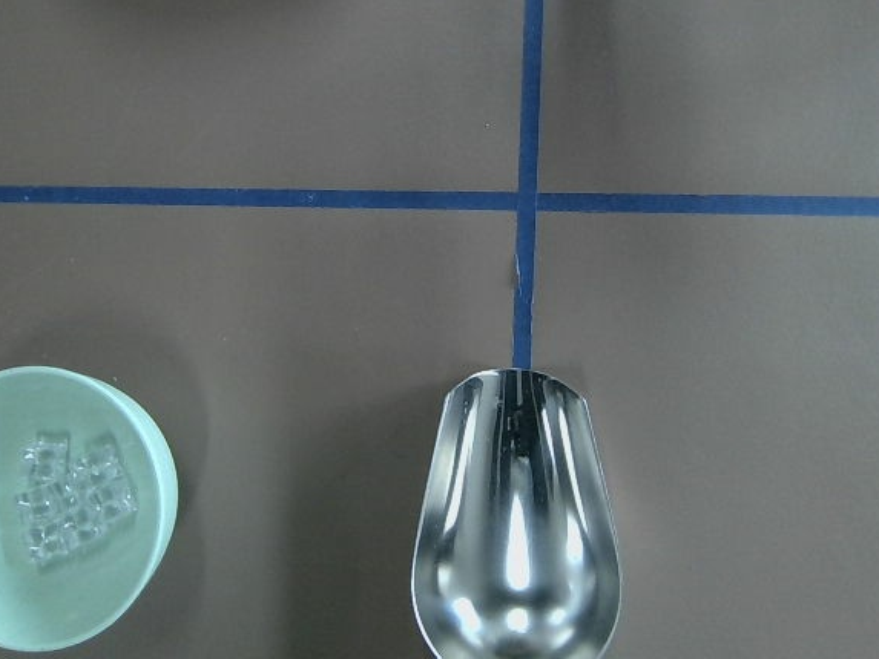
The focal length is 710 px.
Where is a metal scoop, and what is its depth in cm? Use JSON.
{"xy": [514, 578], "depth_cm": 34.2}
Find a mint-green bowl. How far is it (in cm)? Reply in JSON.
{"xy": [20, 606], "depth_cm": 36.8}
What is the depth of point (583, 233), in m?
0.38
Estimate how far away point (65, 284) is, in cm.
40.7
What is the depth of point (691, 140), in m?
0.37
